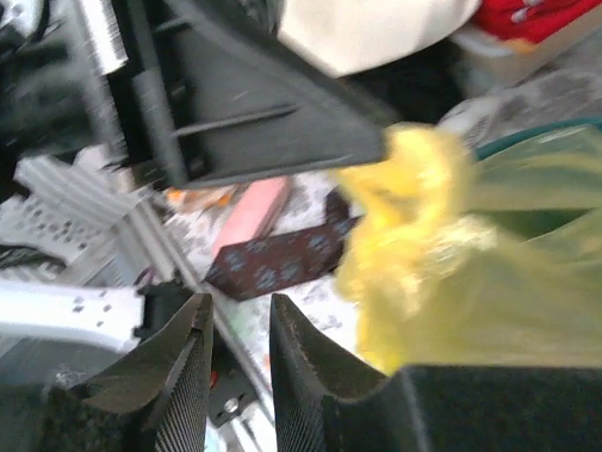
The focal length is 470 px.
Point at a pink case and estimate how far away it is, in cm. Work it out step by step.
Pixel: (262, 202)
Edge pixels: (235, 207), (270, 228)
Apparent size = √((270 - 235)² + (228 - 207)²) = 41 px
Real size ≈ 6.2 cm
Distance from the camera = focal length × real size / apparent size = 470 × 6.2 / 41 = 71.1 cm
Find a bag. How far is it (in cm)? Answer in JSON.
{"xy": [347, 23], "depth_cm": 63.7}
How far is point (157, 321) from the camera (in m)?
0.51
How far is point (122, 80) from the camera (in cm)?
14.7
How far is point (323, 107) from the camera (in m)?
0.14
